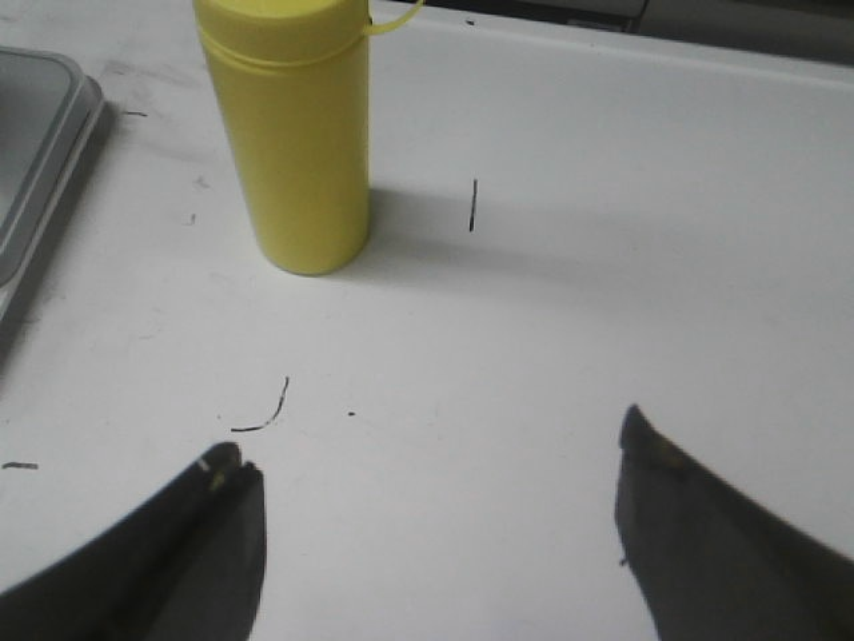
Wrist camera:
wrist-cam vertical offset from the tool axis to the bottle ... up by 7.0 centimetres
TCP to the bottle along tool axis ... 14.4 centimetres
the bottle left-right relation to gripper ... left
